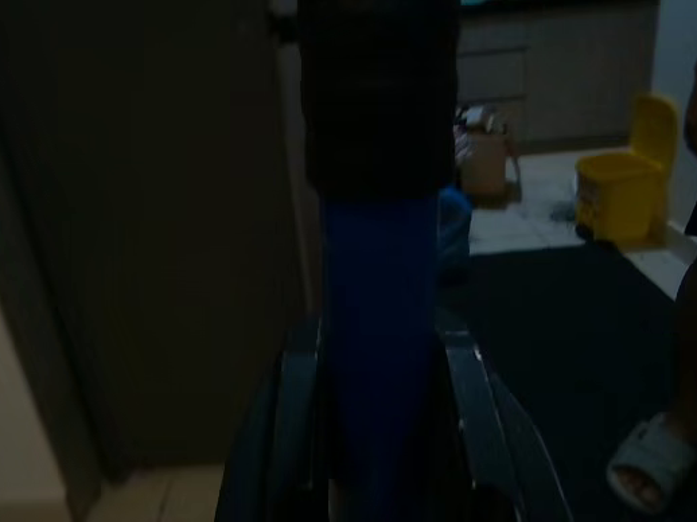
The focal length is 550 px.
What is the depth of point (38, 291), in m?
0.94
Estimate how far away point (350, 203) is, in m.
0.07
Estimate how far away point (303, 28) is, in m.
0.07
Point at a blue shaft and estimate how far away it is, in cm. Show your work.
Location: (380, 245)
Edge pixels: (327, 359), (431, 359)
Size in the image = 431 - 327 = 104 px
True size ≈ 1.5 cm
Depth = focal length × true size / size in the image = 550 × 1.5 / 104 = 7.9 cm
